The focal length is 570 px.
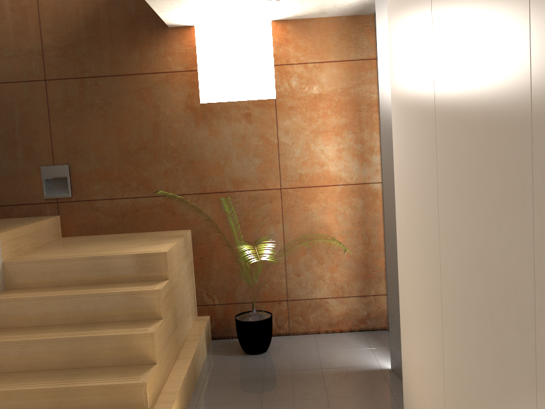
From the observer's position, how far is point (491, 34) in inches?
59.9

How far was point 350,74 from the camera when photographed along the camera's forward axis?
445 cm

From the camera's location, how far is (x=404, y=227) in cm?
275

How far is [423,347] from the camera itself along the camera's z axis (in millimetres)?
2517

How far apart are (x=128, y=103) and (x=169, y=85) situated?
0.36 metres

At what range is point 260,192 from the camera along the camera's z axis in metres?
4.55

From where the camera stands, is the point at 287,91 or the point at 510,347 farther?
the point at 287,91

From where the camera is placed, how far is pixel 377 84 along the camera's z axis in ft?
14.5

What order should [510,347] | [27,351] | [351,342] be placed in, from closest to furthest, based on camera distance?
[510,347] → [27,351] → [351,342]

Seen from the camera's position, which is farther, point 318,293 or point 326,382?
point 318,293

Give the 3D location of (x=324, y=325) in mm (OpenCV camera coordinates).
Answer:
(430, 993, 4646)

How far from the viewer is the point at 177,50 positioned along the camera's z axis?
4.45m

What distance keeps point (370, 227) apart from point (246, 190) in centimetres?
104

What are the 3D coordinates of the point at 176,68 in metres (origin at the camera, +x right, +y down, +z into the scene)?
(-0.76, -1.07, 4.46)

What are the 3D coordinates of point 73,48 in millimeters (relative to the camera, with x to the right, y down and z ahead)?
(-1565, -1227, 4451)

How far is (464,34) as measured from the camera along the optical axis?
5.68ft

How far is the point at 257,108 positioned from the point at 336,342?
76.2 inches

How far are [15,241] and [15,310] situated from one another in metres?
0.60

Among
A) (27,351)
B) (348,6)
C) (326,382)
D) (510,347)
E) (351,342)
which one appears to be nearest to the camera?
(510,347)

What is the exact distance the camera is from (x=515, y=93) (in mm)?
1396

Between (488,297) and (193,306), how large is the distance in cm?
311

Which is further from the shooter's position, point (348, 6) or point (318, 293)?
point (318, 293)

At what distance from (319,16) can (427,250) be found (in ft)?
8.66
